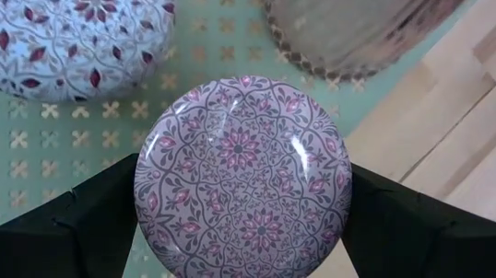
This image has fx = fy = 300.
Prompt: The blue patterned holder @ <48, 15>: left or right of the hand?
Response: Left

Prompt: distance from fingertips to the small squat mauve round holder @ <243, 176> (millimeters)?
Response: About 27 millimetres

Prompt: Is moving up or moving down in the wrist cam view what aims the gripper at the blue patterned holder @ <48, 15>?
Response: Up

